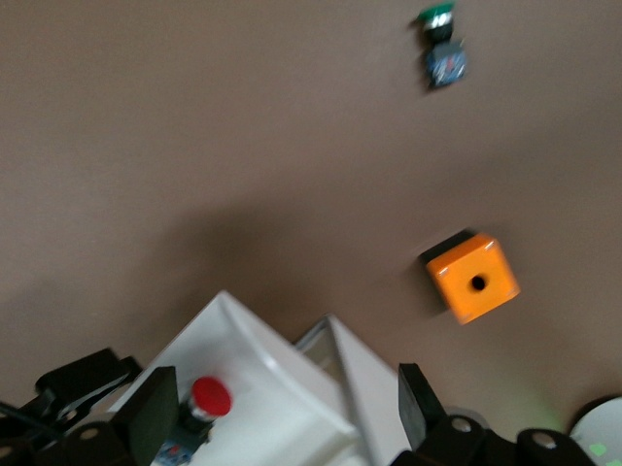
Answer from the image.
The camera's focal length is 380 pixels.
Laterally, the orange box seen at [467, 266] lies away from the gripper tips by 18.8 cm to the right.
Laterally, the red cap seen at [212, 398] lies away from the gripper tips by 7.2 cm to the left.
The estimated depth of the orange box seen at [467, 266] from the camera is 42.4 cm.
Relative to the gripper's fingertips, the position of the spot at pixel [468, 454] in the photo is lower.
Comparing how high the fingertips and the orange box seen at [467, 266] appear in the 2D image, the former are lower.
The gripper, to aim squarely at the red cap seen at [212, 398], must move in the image down.
